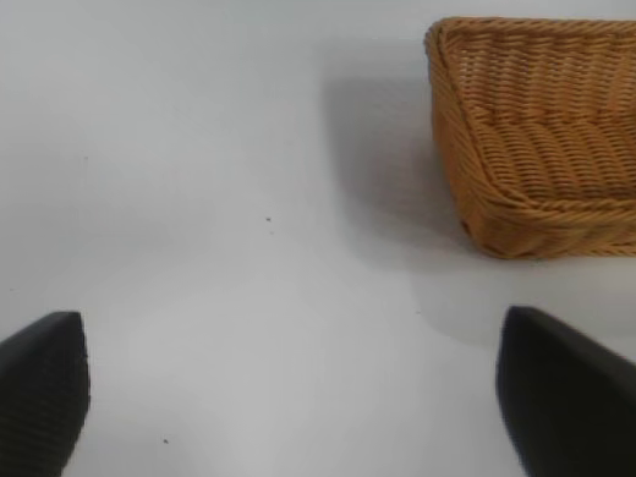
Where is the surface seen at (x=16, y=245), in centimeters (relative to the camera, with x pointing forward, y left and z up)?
(42.2, 20.3, -0.4)

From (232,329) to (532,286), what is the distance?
0.687 feet

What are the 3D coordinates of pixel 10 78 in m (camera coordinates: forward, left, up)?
(0.519, 0.256, 0.133)

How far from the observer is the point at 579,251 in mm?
435

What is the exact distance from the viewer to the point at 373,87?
0.566 meters

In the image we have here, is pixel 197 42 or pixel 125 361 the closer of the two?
pixel 125 361

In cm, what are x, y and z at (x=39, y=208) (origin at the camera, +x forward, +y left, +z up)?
(44.3, 19.7, 2.1)

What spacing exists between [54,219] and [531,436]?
1.301 feet

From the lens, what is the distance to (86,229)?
17.17 inches

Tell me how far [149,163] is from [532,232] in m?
0.280

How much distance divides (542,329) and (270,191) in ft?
1.243

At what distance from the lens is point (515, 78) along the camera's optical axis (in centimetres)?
52.6

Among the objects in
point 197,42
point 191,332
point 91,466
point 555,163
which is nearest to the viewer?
point 91,466

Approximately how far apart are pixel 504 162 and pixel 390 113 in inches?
4.23

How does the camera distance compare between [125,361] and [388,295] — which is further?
[388,295]

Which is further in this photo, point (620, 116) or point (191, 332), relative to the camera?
point (620, 116)

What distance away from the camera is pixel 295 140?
514 millimetres

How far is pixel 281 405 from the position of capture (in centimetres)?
37.3

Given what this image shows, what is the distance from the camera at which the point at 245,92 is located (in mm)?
542

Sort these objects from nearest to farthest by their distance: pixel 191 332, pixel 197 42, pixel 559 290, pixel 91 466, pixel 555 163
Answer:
pixel 91 466, pixel 191 332, pixel 559 290, pixel 555 163, pixel 197 42

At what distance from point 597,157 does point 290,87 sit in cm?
26.0

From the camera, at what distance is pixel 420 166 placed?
0.509 metres

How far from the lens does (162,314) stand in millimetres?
401
